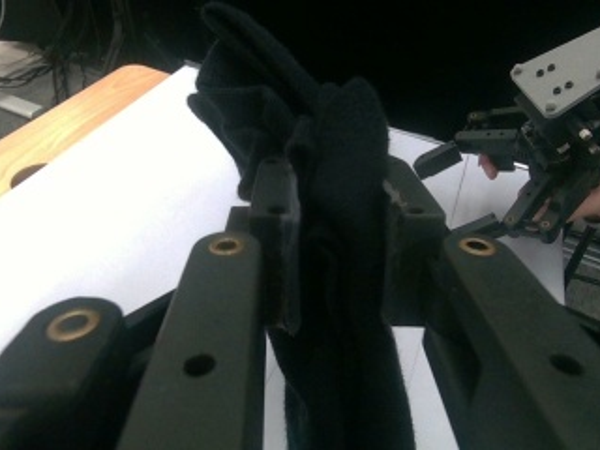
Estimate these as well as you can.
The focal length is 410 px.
Which is the more distant of the fabric at (327, 188) and the spot at (479, 269)?

Of the fabric at (327, 188) and the spot at (479, 269), the camera is farther from the fabric at (327, 188).

Distance from the spot at (312, 372) to the fabric at (327, 188) (cm)?

As the crow flies, the fabric at (327, 188) to the spot at (312, 372) is 5 centimeters.

Estimate the camera's range to the spot at (220, 315). I need it in cm.

The spot at (220, 315) appears at a camera distance of 6 centimeters.

